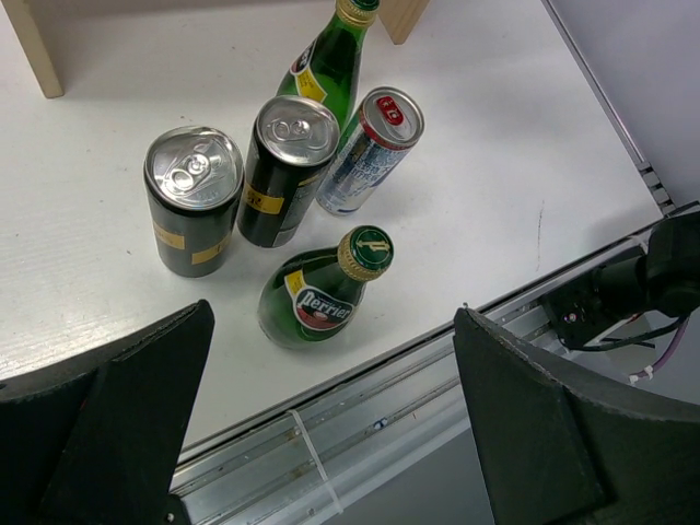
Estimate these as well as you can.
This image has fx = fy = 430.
Prompt: Of the two, the green Perrier bottle at 328,290 and the silver-blue can at 372,148, which is closest to the camera? Answer in a sentence.
Response: Weighing the green Perrier bottle at 328,290 against the silver-blue can at 372,148 for camera distance, the nearer is the green Perrier bottle.

Prompt: depth check: the point at 119,346 beyond the point at 654,280? Write 1 for yes and 0 for no.
Response: 0

Prompt: Ranking the metal rail at 361,427 and the point at 496,220 by distance from the camera, which comes out farther? Answer in a sentence.
Response: Of the two, the metal rail at 361,427 and the point at 496,220, the farther is the point at 496,220.

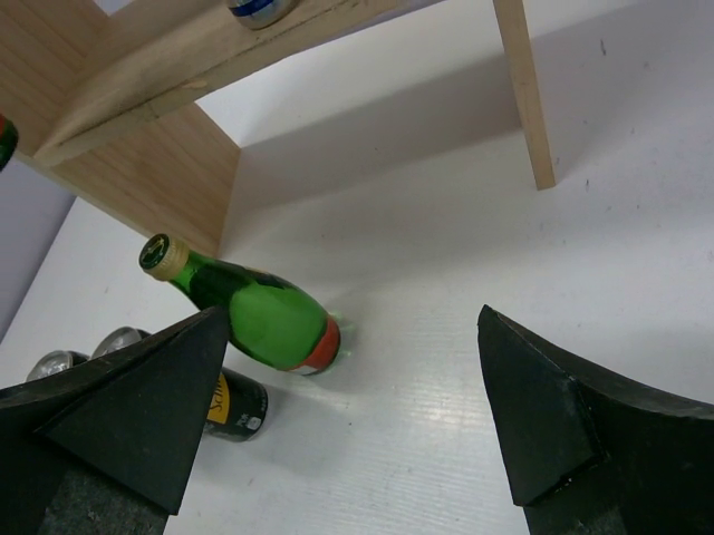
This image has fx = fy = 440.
Prompt: Of the two, the bottle at 262,318 and the point at 114,308, which is closest to the camera? Answer in a sentence.
Response: Weighing the bottle at 262,318 against the point at 114,308 for camera distance, the nearer is the bottle at 262,318.

Prompt: depth check: the point at 480,478 beyond the point at 325,173? Write 1 for yes and 0 for no.
Response: 0

Prompt: Ranking the point at 403,381 and the point at 242,207 by distance from the camera, which comes out farther? Answer in a sentence.
Response: Of the two, the point at 403,381 and the point at 242,207, the farther is the point at 242,207.

